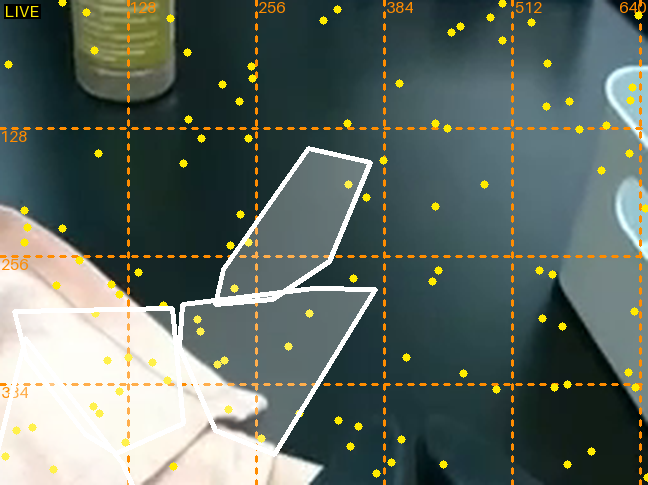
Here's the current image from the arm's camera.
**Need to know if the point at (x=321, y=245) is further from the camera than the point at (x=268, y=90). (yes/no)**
No

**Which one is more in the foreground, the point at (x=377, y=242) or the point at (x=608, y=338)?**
The point at (x=608, y=338)

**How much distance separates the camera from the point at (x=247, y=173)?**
Approximately 0.358 m

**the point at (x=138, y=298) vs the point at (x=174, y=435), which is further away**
The point at (x=138, y=298)

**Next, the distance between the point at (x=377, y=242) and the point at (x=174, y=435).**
Approximately 0.131 m

